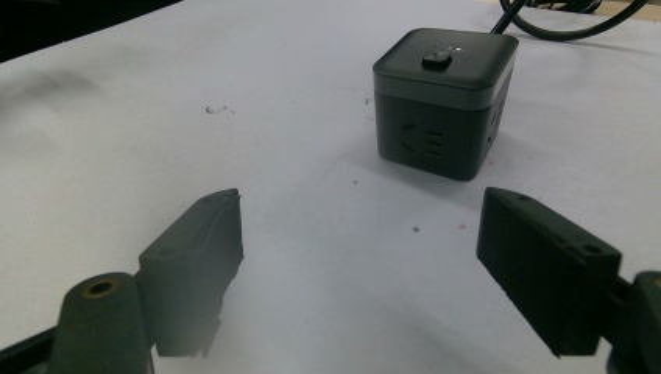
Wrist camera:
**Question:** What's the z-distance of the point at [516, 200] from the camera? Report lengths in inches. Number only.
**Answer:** 3.4

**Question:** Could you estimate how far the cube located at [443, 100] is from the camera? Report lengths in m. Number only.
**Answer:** 0.157

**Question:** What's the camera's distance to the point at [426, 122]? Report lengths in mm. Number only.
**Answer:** 169

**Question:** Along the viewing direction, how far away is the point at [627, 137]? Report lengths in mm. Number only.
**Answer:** 190

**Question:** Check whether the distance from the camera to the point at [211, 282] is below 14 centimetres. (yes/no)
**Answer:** yes

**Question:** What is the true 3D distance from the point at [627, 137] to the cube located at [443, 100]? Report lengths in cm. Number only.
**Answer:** 12.1

